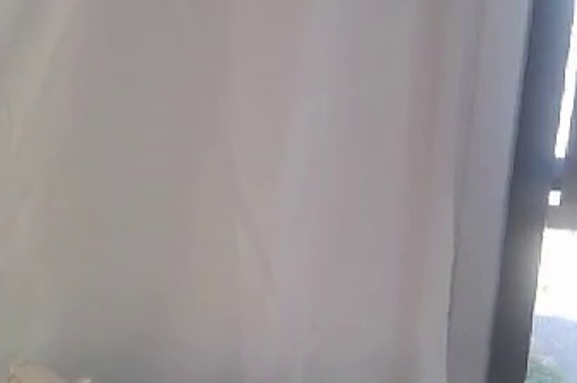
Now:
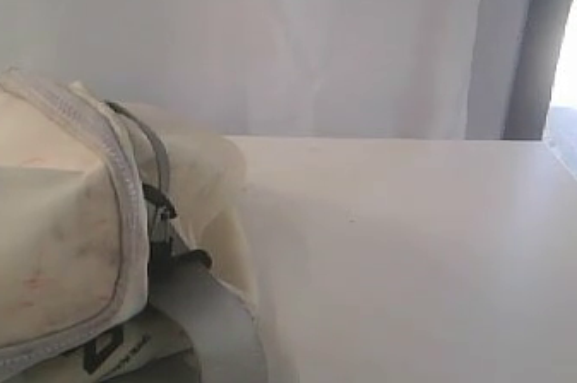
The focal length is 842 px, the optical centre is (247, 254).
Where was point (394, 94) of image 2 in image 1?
[380, 347]
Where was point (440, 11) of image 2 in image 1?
[417, 274]
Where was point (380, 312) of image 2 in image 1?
out of view
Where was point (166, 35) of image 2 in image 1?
[167, 299]
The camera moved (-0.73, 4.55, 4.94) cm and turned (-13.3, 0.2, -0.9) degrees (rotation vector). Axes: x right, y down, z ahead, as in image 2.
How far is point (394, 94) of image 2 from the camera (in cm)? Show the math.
Match in image 1: (380, 347)
Lens distortion: small
Without the rotation = (380, 347) rotated by (13.3, -0.2, 0.9) degrees = (377, 153)
Shift in y = 153 - 94 = 59 px
Pixels from centre = 153 - 254 = -101 px
Depth = (focal length * move down - pixels from centre * move ahead) / shift = (842 * 4.55 - (-101) * 4.94) / 59 = (3831.1 - (-498.94)) / 59 = 4330.04 / 59 = 73.4 cm
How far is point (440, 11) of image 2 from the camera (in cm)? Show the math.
Match in image 1: (417, 274)
Lens distortion: small
Without the rotation = (417, 274) rotated by (13.3, -0.2, 0.9) degrees = (419, 79)
Shift in y = 79 - 11 = 68 px
Pixels from centre = 79 - 254 = -175 px
Depth = (focal length * move down - pixels from centre * move ahead) / shift = (842 * 4.55 - (-175) * 4.94) / 68 = (3831.1 - (-864.5)) / 68 = 4695.6 / 68 = 69.1 cm
